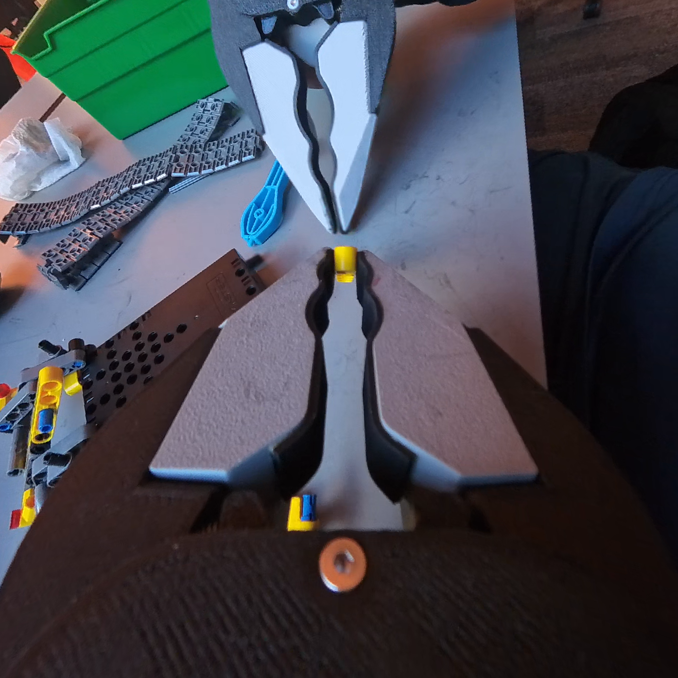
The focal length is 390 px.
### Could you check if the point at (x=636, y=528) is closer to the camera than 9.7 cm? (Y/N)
Y

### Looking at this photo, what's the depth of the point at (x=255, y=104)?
19 cm

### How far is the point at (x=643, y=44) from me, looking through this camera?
104 cm

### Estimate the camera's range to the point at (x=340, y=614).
5 cm

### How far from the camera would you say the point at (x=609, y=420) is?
18 cm

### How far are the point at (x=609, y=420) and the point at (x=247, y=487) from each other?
18 cm

